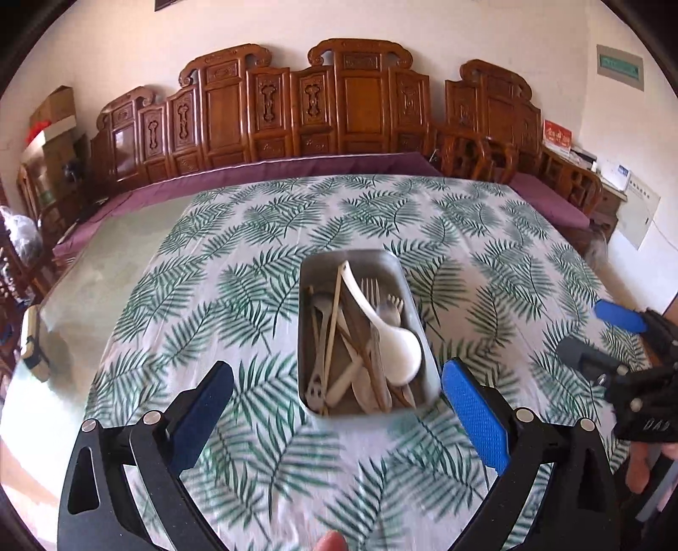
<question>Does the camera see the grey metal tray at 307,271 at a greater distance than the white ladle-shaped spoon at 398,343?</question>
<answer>Yep.</answer>
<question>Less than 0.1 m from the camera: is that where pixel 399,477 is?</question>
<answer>Nope.</answer>
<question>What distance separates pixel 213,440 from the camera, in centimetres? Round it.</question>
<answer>About 21 cm from the camera.</answer>
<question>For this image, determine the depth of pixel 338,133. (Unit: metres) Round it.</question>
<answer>Close to 1.11 m.</answer>
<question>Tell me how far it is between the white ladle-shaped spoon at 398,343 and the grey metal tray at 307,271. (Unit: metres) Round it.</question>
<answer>Roughly 0.14 m.</answer>
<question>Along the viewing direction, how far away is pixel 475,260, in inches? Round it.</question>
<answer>The depth is 16 in.</answer>
